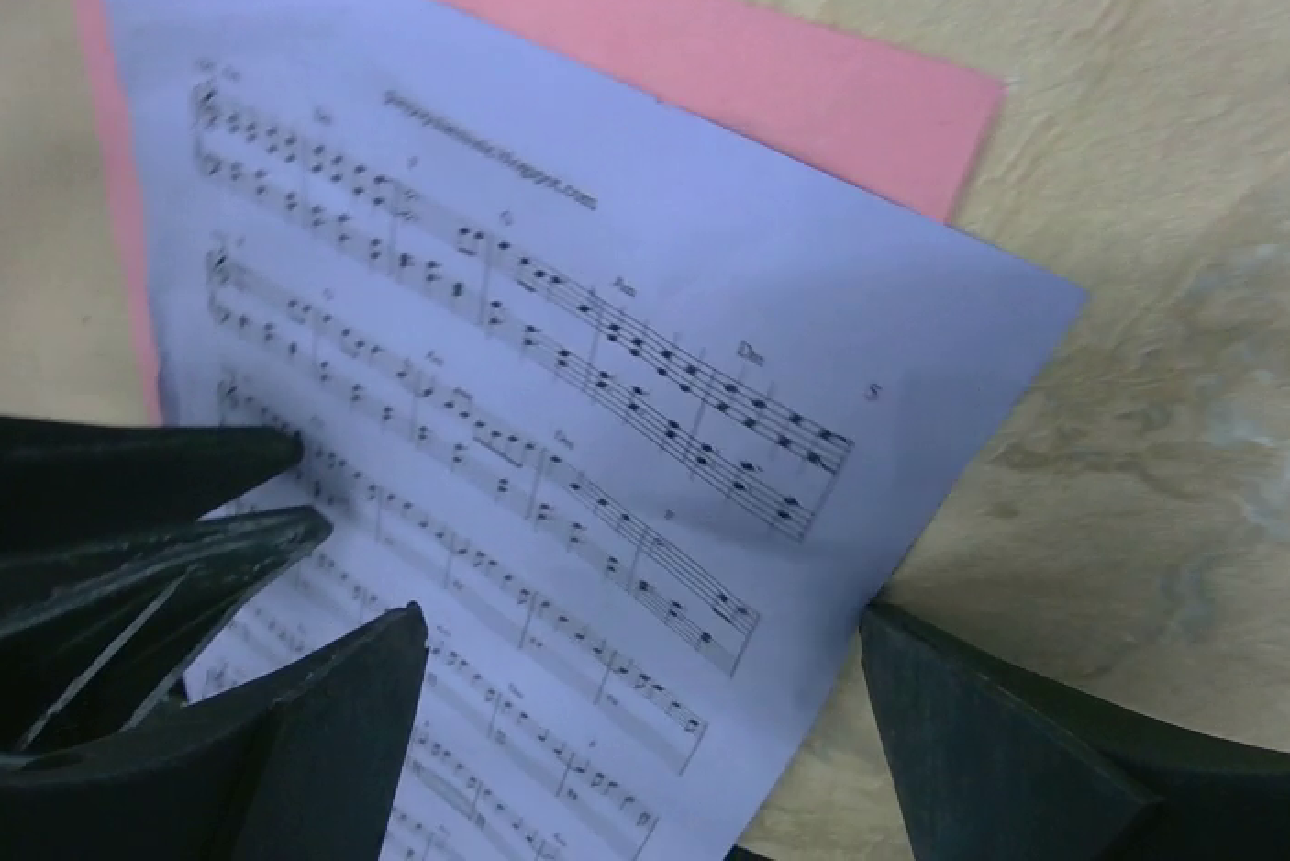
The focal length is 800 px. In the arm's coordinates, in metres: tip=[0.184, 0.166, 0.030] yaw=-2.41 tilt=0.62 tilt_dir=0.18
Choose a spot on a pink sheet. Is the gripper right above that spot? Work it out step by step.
Pink sheet: at (861, 107)
Where the gripper would land: (708, 557)
Gap right in the image ≈ 0.024 m
Gap up in the image ≈ 0.088 m
Image right, in the arm's axes = (cos(yaw), sin(yaw)) = (cos(-2.41), sin(-2.41)) = (-0.744, -0.668)
Image up, in the arm's axes = (-sin(yaw), cos(yaw)) = (0.668, -0.744)
Move = gap right * image right + gap up * image up = 0.024 * (-0.744, -0.668) + 0.088 * (0.668, -0.744) = (0.041, -0.082) m
Goal = tip + move = (0.184, 0.166) + (0.041, -0.082) = (0.225, 0.084) m
Distance to move = sqrt(0.041^2 + (-0.082)^2) = 0.092 m
Lined up (within 0.02 m)? 0.092 >= 0.02, so no
